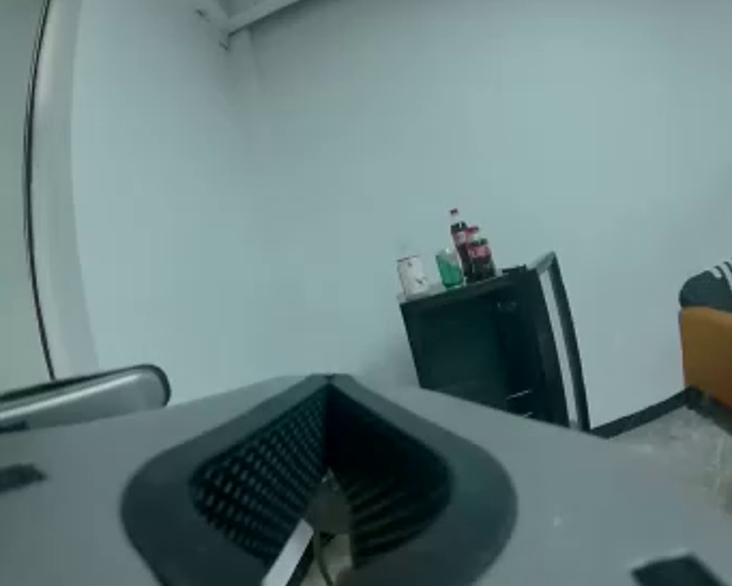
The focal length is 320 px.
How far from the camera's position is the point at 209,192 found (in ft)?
3.852

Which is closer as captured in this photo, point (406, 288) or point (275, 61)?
point (406, 288)

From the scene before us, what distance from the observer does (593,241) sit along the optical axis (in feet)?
4.360

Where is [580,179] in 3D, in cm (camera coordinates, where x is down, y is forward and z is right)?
(-47.5, 129.0, 100.2)

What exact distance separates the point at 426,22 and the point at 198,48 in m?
1.184

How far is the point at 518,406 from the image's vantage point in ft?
3.777

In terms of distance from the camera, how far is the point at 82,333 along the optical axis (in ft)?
2.097

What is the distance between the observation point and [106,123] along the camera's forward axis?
692 mm

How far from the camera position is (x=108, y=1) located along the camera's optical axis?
62.6cm

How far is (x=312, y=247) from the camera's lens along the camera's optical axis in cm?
159.1

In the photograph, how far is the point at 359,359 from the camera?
5.375 ft

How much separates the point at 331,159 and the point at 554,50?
1.268 meters

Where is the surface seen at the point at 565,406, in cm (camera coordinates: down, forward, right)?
(35.6, 90.1, 58.7)

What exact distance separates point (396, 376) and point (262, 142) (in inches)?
54.48

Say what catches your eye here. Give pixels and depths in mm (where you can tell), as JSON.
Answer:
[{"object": "bottles", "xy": [462, 254]}, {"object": "cabinet", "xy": [499, 335], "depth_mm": 1183}]

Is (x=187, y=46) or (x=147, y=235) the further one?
(x=187, y=46)

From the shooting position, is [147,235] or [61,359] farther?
[147,235]

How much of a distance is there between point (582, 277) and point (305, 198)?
1.384 meters
